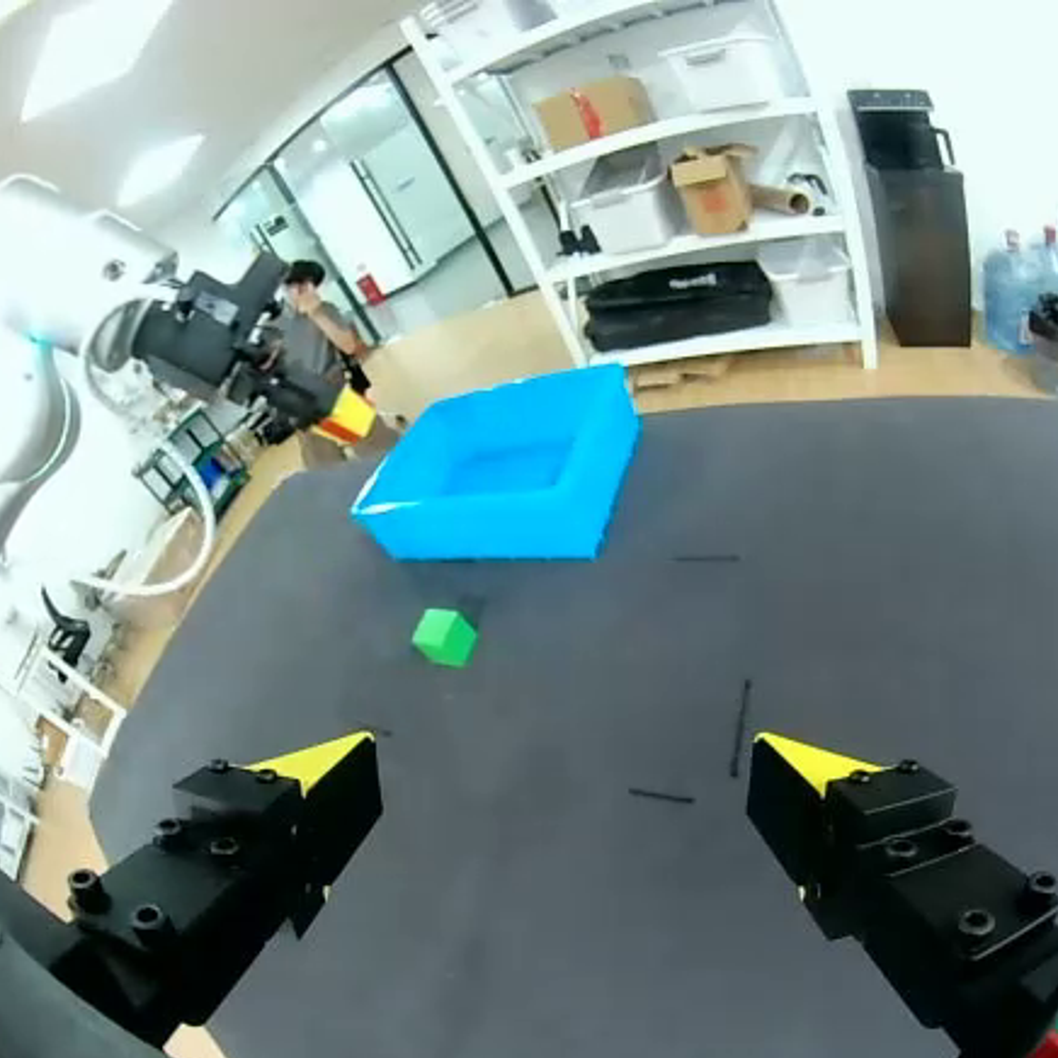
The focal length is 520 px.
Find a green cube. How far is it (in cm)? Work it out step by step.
Position in the image: (445, 636)
Opposite edges: (418, 624), (473, 651)
Size in the image = √((473 − 418)² + (651 − 624)²) = 61 px
Actual size ≈ 4.5 cm
Depth = focal length × actual size / size in the image = 520 × 4.5 / 61 = 38.4 cm
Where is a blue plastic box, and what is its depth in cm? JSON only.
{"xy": [508, 471], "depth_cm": 50.3}
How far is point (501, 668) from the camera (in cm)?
35.0
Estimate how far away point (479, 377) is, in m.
2.552
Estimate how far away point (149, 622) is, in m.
2.427
